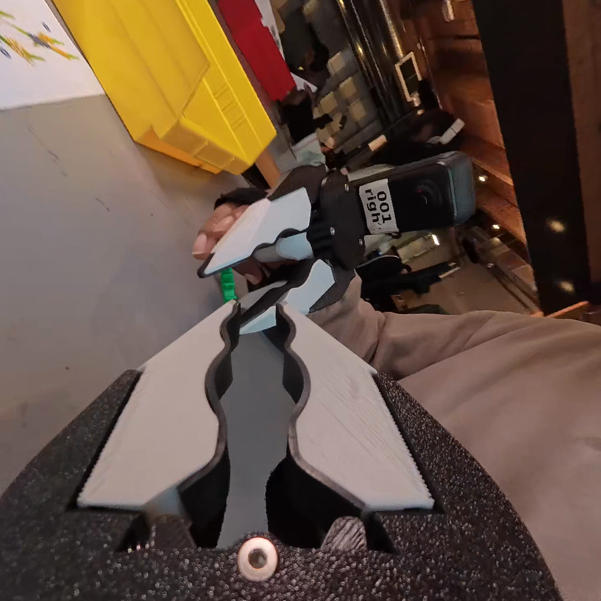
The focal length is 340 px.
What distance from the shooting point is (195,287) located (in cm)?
30.5

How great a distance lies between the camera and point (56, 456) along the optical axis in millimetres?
63

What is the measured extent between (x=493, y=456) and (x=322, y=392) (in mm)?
280

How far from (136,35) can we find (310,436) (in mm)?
377

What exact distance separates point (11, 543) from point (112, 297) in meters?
0.178

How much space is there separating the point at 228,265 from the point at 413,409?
132 mm

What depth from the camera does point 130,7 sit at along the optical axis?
0.307 m

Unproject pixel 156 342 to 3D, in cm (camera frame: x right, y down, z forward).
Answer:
(-9.8, 3.0, 22.0)

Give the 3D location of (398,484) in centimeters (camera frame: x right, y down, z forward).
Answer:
(1.9, 3.7, 6.6)

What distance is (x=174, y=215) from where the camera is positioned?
33.6 centimetres

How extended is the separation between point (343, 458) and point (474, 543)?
2.5 centimetres

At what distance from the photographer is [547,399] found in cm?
32.7

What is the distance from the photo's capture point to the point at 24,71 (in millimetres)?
239

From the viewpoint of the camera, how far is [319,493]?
66 mm

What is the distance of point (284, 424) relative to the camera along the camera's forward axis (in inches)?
12.95

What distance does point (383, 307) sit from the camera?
224.3 centimetres

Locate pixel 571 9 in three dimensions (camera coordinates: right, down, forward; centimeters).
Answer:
(217.7, -233.3, 341.4)
